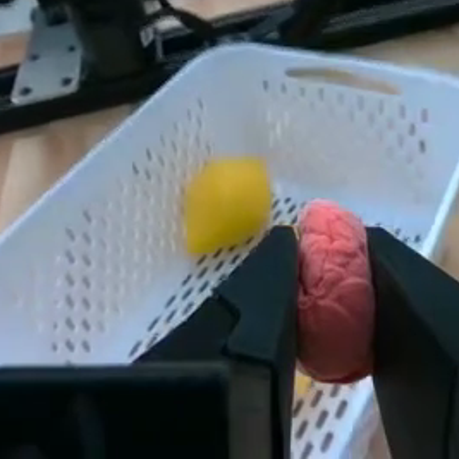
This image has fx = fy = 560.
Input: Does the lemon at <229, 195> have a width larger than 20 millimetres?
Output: Yes
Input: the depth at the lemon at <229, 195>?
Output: 28.2 centimetres
